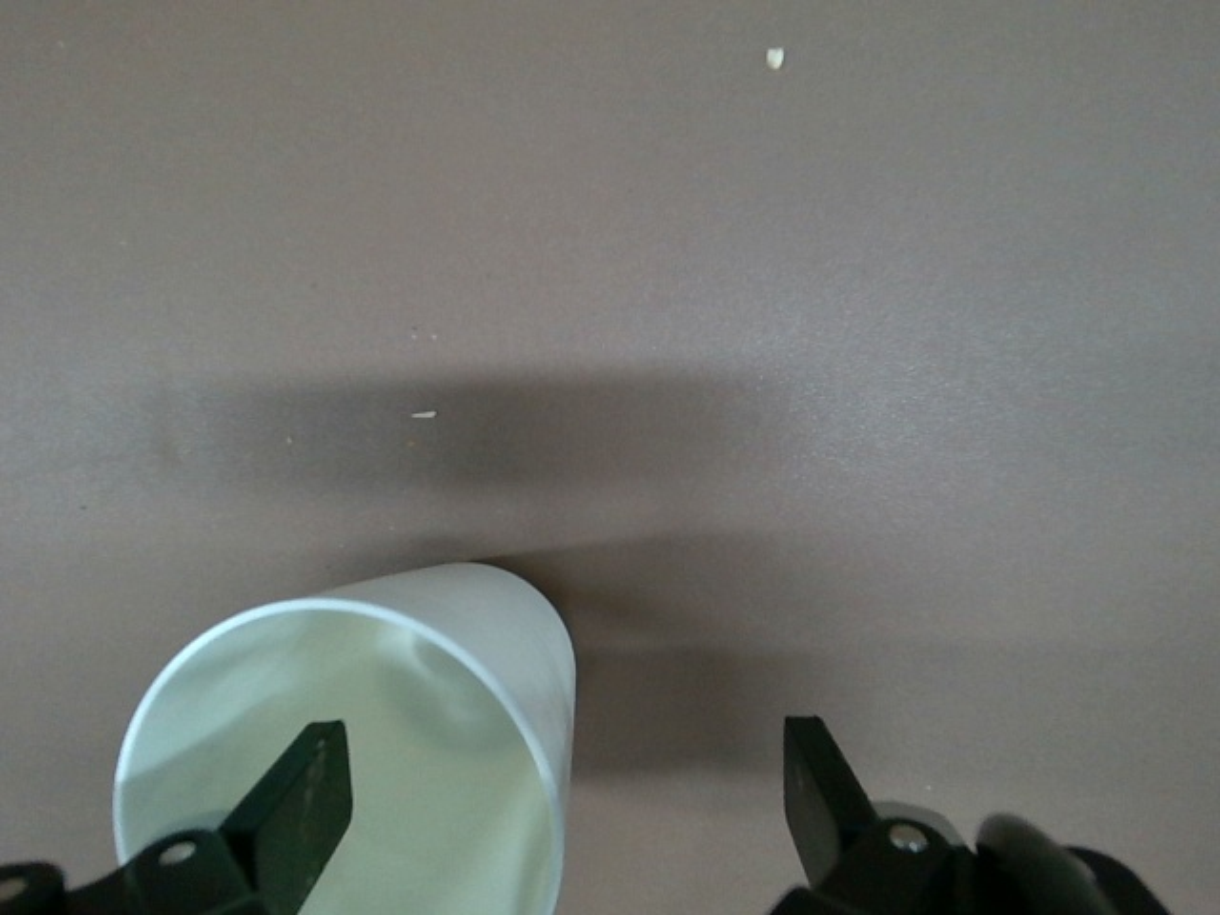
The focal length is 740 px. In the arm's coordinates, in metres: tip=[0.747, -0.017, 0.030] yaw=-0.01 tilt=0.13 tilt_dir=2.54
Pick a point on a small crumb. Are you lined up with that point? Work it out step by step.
Small crumb: pixel (776, 58)
Going straight down, the gripper lands at: (583, 685)
Offset right in the image ≈ 0.050 m
Offset up in the image ≈ 0.159 m
Image right, in the arm's axes = (cos(yaw), sin(yaw)) = (cos(-0.01), sin(-0.01)) = (1.000, -0.010)
Image up, in the arm's axes = (-sin(yaw), cos(yaw)) = (0.010, 1.000)
Move = offset right * image right + offset up * image up = 0.050 * (1.000, -0.010) + 0.159 * (0.010, 1.000) = (0.052, 0.159) m
Target = tip + move = (0.747, -0.017) + (0.052, 0.159) = (0.799, 0.142) m
Length of the move = sqrt(0.052^2 + 0.159^2) = 0.167 m
Lined up (within 0.02 m)? 0.167 >= 0.02, so no
